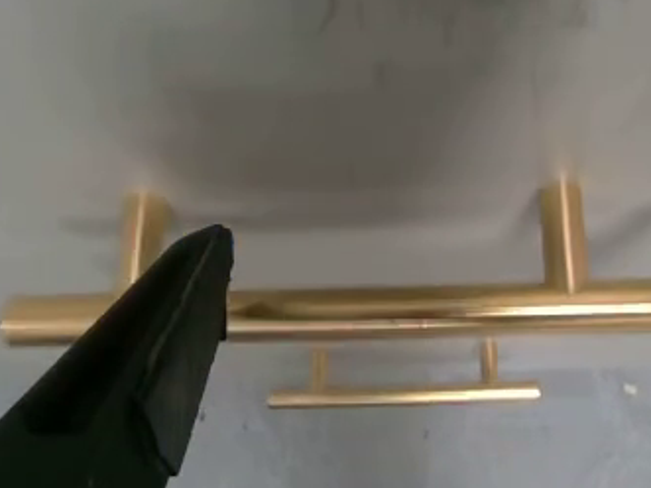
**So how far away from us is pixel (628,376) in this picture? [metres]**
0.53 m

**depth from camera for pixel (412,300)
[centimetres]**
16 cm

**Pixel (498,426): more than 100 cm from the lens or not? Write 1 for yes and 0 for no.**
0

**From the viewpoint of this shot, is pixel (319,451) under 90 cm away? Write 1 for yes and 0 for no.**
1

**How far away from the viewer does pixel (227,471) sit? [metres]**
0.56 m

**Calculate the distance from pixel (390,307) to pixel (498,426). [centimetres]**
43 cm

